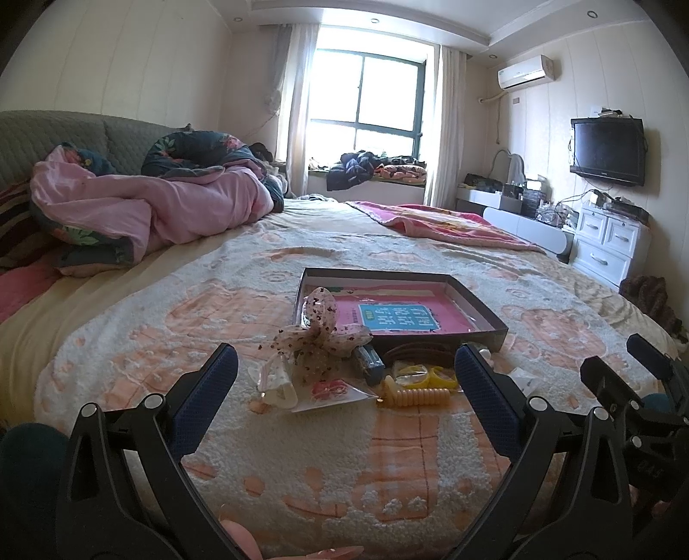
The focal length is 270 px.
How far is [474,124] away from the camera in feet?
8.63

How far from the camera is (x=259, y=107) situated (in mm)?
2442

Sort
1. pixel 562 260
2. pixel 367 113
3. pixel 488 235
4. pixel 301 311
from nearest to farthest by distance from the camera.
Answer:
pixel 301 311
pixel 488 235
pixel 562 260
pixel 367 113

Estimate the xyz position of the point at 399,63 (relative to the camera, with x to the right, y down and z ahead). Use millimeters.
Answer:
(793, -3019, 2838)

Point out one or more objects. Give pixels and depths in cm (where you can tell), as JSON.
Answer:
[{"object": "dark shallow box", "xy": [478, 308], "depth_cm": 40.8}, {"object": "dotted sheer bow", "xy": [321, 334], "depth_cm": 27.3}, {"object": "yellow spiral clip", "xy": [424, 395], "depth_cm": 23.6}, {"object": "pink blanket", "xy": [435, 222]}, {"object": "dark band", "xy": [420, 351]}]

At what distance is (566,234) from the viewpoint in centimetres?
136.3

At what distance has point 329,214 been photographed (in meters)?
1.33

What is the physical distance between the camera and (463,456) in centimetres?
17.9

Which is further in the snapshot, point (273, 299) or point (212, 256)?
point (212, 256)

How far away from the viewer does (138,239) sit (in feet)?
1.72

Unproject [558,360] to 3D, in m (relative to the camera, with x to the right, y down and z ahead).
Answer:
(0.332, 0.132, 0.295)

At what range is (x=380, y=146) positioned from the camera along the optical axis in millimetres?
3263

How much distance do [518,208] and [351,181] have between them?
1810 millimetres

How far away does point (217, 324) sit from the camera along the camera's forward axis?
354mm

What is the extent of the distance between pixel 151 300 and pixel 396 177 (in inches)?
114.76

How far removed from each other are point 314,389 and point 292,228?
0.77 metres

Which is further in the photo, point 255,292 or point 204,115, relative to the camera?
point 204,115

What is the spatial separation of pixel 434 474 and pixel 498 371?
17.7 cm
